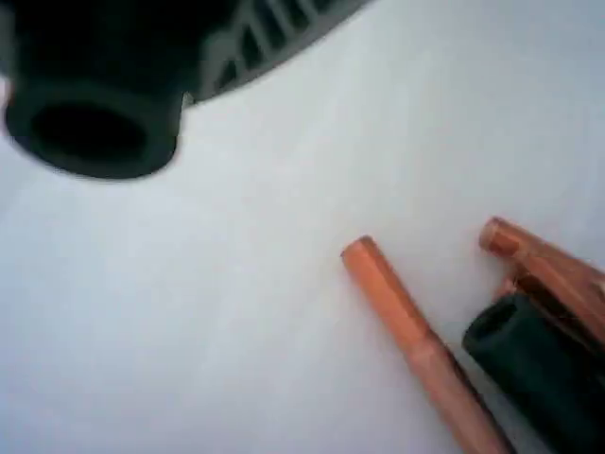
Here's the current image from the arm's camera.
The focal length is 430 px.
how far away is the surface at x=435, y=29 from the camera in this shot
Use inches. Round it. 8 inches
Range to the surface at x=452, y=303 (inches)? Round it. 9 inches
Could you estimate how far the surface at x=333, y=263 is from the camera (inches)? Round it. 9 inches
